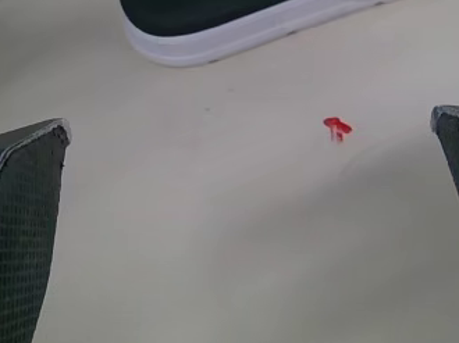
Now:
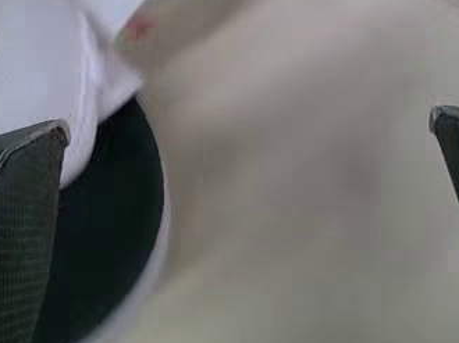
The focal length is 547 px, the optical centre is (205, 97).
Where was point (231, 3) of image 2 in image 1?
hidden
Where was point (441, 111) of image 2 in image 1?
on the gripper
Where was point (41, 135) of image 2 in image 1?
on the gripper
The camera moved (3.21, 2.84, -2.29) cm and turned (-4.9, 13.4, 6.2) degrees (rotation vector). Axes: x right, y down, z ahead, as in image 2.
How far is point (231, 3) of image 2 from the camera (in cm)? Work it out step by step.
Match in image 1: hidden, so can't triangulate
Depth ≈ 27.4 cm
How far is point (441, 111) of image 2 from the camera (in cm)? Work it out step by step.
Match in image 1: it moves with the camera, so can't triangulate
Depth ≈ 10.0 cm
